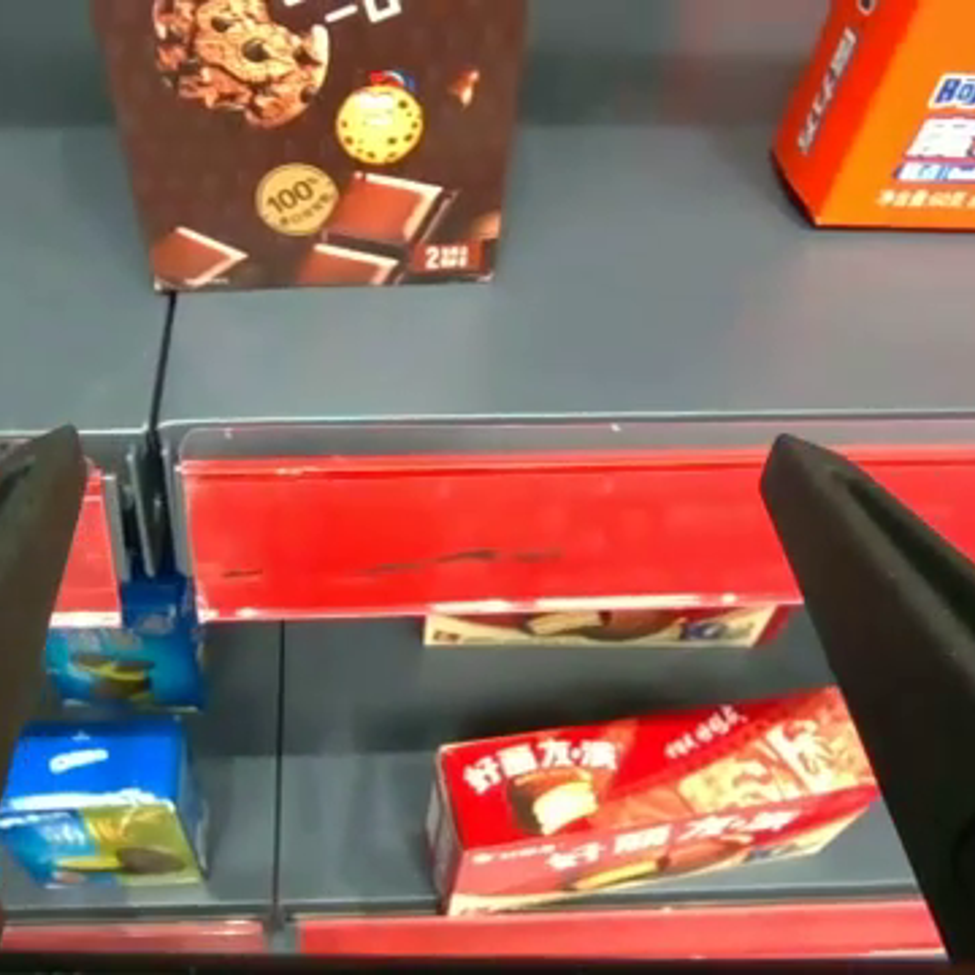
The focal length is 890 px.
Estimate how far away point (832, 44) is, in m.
0.243
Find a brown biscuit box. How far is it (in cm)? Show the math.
Location: (312, 109)
Opposite edges: (125, 144), (510, 144)
Size in pixels = 510 - 125 = 385 px
Physical size: about 9.1 cm
Distance from the camera = focal length * physical size / size in pixels = 890 * 9.1 / 385 = 21.0 cm
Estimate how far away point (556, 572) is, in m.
0.224
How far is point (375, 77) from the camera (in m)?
0.200
